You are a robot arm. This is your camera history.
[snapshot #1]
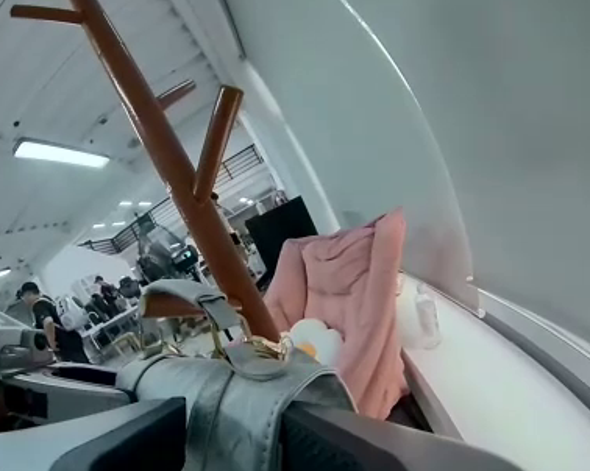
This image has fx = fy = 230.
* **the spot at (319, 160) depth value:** 183 cm
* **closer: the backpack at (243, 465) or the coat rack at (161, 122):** the backpack
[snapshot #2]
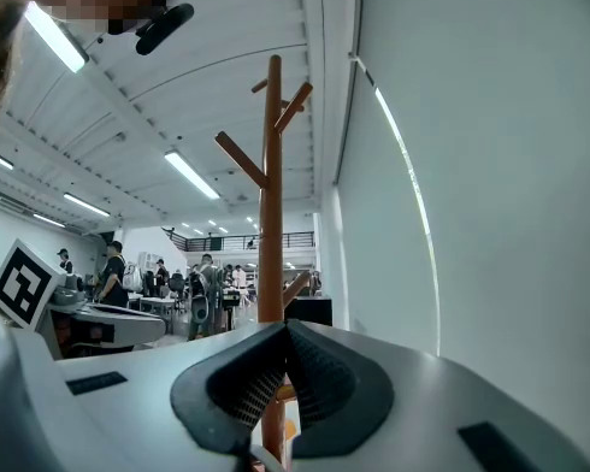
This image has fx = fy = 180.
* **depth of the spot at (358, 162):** 141 cm
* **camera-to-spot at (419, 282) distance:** 63 cm
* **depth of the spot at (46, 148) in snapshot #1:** 133 cm
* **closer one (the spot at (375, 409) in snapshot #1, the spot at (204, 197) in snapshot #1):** the spot at (204, 197) in snapshot #1
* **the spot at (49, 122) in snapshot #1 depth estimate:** 144 cm
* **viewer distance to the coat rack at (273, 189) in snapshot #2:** 26 cm
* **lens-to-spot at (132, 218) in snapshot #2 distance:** 359 cm
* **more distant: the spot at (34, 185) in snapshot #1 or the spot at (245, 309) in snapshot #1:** the spot at (34, 185) in snapshot #1
